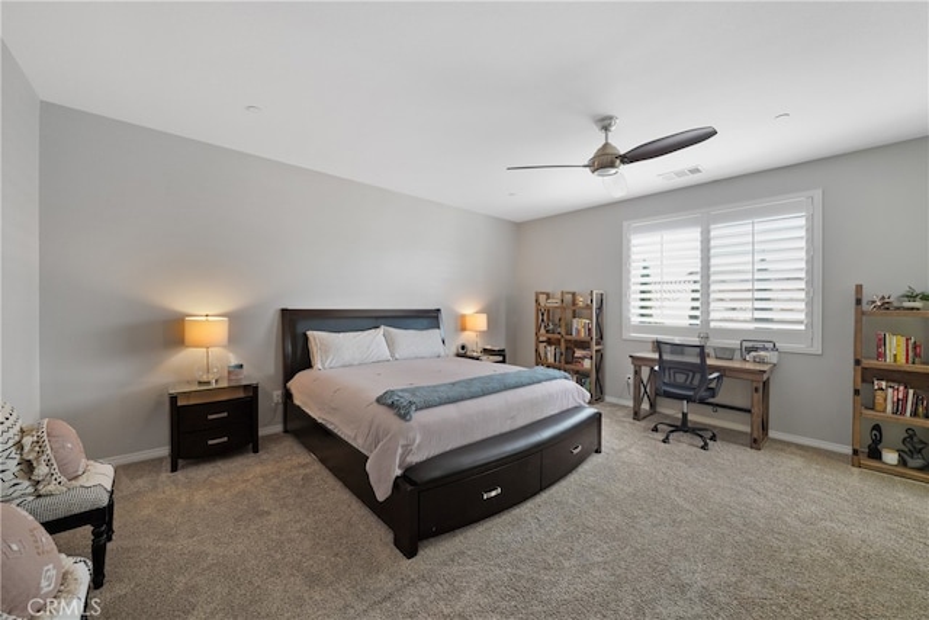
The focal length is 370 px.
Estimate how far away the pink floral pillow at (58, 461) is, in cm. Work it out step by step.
Edges: (41, 419), (65, 489)
True span ≈ 33.3 cm
Span in the image = √((65 − 41)² + (489 − 419)²) = 74 px
Depth = focal length × true span / span in the image = 370 × 33.3 / 74 = 166.5 cm
